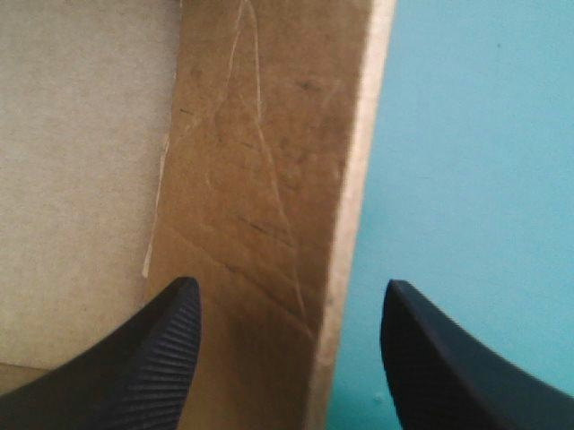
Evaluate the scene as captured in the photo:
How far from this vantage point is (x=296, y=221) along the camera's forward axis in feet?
0.33

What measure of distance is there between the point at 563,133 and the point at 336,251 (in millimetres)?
170

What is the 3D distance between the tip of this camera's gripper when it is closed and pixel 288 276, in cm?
2.5

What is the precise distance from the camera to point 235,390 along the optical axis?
0.12 meters

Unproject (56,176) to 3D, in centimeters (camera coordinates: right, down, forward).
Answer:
(-10.4, -0.8, 20.2)

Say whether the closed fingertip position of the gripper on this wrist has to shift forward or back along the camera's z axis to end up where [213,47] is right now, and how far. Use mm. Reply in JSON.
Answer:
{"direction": "forward", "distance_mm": 33}

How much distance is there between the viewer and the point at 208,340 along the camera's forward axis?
0.451 feet

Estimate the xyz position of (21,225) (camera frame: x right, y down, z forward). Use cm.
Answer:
(-12.0, 1.4, 20.4)

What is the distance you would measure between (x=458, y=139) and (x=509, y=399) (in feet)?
0.50

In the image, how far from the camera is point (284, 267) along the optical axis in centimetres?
10.3

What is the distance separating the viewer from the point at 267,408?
105mm

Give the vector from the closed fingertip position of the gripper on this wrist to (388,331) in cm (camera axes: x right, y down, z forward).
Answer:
(2.5, 0.3, -0.9)

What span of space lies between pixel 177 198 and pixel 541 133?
165 millimetres

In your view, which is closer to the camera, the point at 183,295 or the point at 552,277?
the point at 183,295

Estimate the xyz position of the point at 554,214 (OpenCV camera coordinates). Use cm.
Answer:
(12.4, 0.9, 20.7)

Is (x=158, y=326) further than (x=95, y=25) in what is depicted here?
No

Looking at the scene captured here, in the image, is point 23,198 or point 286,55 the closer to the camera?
point 286,55

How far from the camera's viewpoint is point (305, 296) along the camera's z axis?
95 millimetres

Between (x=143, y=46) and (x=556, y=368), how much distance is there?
0.800ft

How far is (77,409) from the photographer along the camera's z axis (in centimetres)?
6.2

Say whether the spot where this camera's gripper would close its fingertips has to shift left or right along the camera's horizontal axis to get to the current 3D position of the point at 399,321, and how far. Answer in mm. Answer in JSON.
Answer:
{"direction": "right", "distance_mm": 25}

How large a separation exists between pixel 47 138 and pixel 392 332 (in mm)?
171

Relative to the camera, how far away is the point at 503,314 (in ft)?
0.69

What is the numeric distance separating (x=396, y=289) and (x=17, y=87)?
0.606ft

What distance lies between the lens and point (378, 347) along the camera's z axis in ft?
0.69
